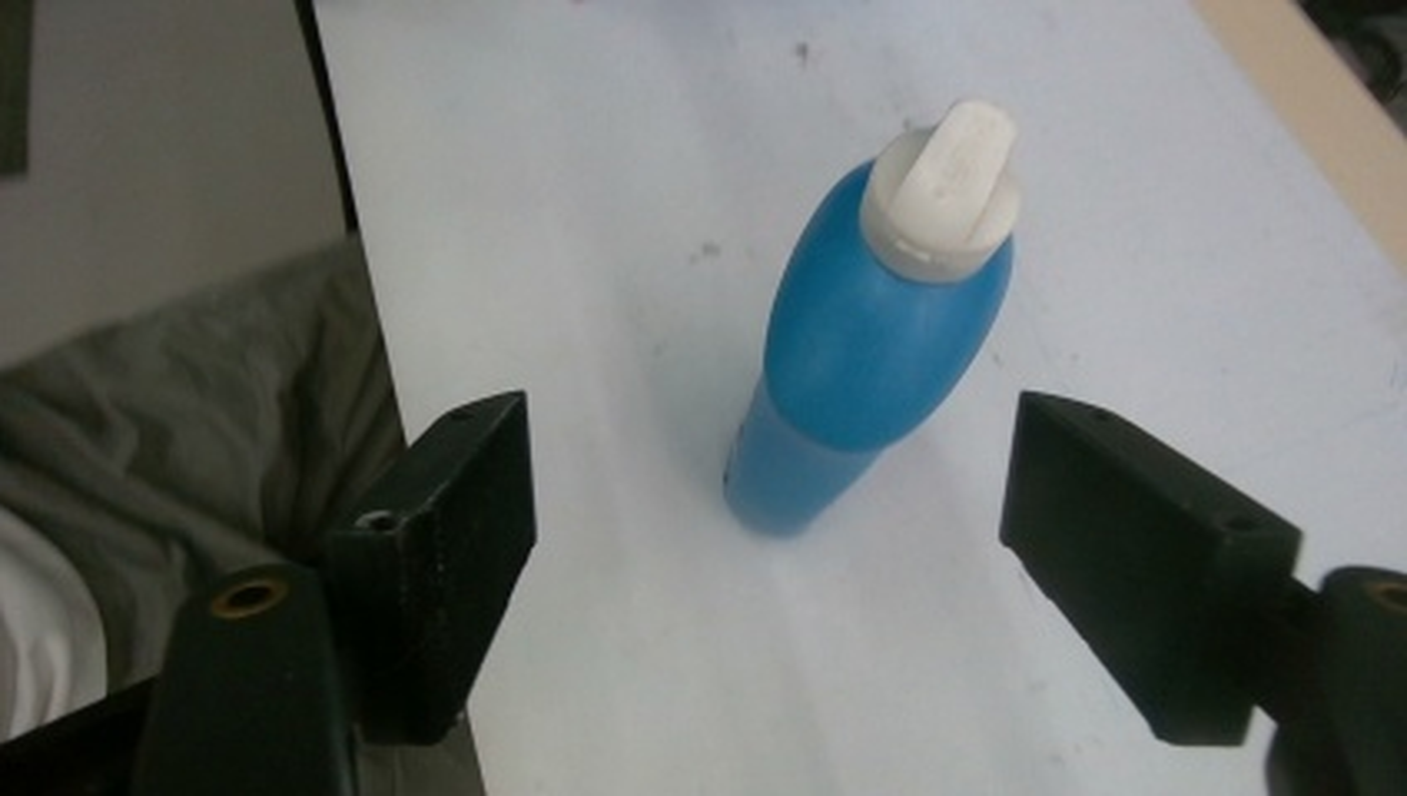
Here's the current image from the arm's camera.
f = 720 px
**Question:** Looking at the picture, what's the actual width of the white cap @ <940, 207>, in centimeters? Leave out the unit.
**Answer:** 3.0

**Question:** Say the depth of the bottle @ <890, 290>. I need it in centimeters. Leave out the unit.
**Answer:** 16.2

